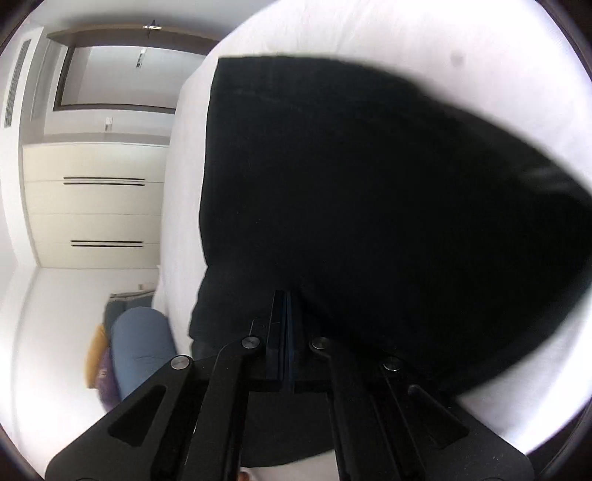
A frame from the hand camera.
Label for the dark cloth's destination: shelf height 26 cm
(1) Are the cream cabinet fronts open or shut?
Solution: They are shut.
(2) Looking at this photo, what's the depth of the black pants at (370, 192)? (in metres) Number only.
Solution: 0.093
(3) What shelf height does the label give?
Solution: The label gives a shelf height of 26 cm.
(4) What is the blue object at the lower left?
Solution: It is a blue cushion.
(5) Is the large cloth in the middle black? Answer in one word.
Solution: Yes
